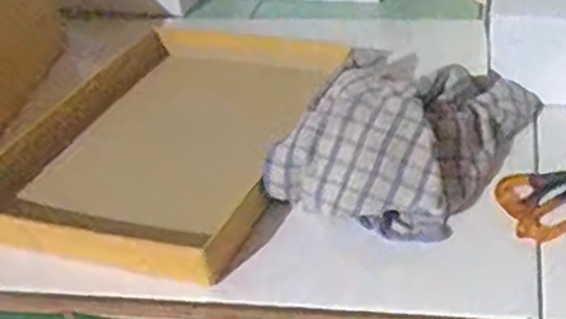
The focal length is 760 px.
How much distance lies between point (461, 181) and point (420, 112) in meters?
0.057

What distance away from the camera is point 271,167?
544 millimetres

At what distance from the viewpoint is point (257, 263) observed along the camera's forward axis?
1.709ft

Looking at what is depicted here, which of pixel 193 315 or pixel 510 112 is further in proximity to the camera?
pixel 510 112

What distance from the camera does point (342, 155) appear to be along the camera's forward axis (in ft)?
1.693

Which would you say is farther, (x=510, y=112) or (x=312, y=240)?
(x=510, y=112)

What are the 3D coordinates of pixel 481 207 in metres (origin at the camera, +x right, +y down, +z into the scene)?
(0.138, 0.034, 0.518)

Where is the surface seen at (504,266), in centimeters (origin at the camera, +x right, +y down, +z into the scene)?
(15.1, 7.3, 50.4)

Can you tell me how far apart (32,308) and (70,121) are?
0.239 meters

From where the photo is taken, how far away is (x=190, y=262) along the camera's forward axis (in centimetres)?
50.9

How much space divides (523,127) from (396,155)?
0.145 m

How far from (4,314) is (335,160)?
240 millimetres

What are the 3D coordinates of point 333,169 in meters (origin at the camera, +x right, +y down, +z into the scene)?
(0.035, 0.007, 0.517)

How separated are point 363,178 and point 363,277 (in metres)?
0.067

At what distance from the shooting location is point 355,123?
1.687 feet

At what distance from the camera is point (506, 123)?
1.902 feet

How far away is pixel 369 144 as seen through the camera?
0.508 m

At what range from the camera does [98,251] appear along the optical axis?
1.739 ft

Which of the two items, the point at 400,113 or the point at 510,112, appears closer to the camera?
the point at 400,113

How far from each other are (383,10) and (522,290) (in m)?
0.395

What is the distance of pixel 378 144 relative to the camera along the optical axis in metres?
0.507
